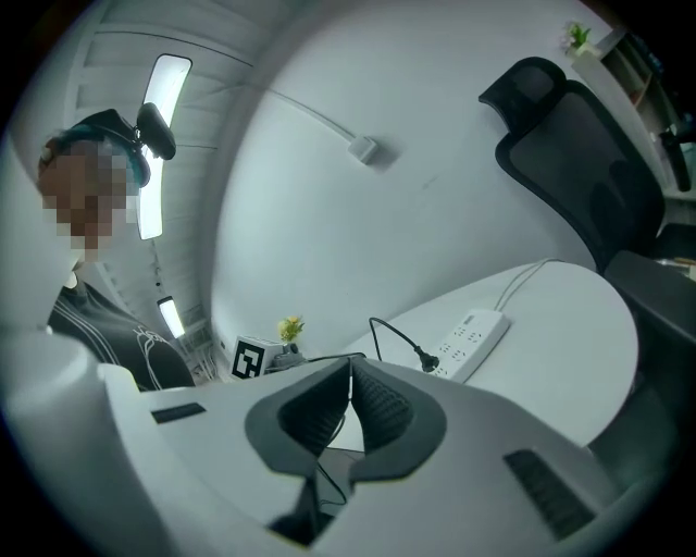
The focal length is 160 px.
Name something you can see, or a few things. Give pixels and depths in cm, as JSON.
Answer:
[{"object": "strip", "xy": [470, 338], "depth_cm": 24.4}]

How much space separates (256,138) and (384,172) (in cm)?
86.1

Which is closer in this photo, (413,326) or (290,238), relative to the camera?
(413,326)

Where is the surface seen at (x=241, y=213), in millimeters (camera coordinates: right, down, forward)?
(-764, -459, 1000)

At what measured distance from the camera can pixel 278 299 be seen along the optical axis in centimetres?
110.5

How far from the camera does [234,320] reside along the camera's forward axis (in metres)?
1.727

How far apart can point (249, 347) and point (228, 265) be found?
151.0cm

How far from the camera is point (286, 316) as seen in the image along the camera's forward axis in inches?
44.57

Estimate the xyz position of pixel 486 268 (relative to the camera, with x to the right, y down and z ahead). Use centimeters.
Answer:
(50.0, -3.7, 49.6)

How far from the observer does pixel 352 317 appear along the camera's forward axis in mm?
853

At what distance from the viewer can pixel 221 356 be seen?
3.115 meters

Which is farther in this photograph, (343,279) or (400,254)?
(343,279)

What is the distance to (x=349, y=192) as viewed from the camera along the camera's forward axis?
0.633m

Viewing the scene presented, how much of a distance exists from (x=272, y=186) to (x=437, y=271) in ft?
3.073

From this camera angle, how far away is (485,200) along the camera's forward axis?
0.429 metres

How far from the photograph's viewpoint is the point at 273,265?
3.307 feet

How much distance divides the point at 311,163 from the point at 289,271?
23.54 inches
